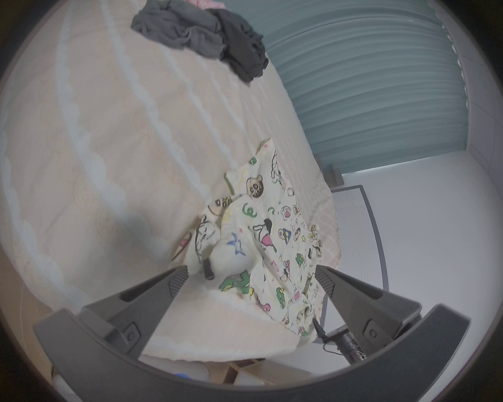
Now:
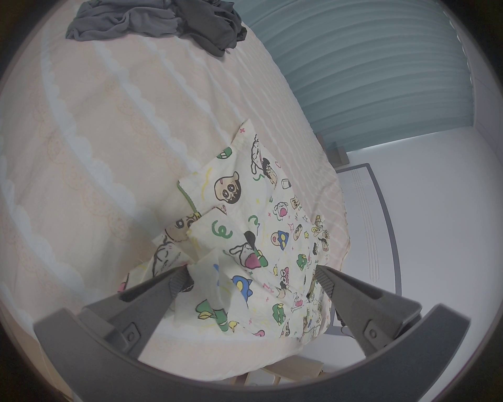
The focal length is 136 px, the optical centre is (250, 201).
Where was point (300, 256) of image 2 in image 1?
[298, 255]
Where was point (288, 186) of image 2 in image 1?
[292, 194]
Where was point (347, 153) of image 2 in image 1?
[342, 175]
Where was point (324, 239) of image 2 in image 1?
[318, 247]
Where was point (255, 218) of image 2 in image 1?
[272, 209]
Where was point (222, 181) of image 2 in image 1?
[250, 180]
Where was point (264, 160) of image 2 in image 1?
[278, 170]
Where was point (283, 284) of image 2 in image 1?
[286, 272]
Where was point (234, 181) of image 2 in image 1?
[258, 181]
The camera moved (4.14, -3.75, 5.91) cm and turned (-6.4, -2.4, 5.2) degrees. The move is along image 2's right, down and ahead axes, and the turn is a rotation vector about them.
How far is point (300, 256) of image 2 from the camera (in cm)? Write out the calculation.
Match in image 1: (298, 255)
Lens distortion: small
Without the rotation = (298, 255) rotated by (6.4, 2.4, -5.2) degrees = (307, 234)
Shift in y = 234 - 256 = -22 px
Pixels from centre = 234 - 201 = 33 px
Depth = (focal length * move down - pixels from centre * move ahead) / shift = (136 * (-3.75) - 33 * 5.91) / (-22) = (-510 - 195.03) / (-22) = -705.03 / (-22) = 32.0 cm
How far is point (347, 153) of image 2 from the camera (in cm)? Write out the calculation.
Match in image 1: (342, 175)
Lens distortion: too large to triangulate
Depth by eye ~ 139.2 cm
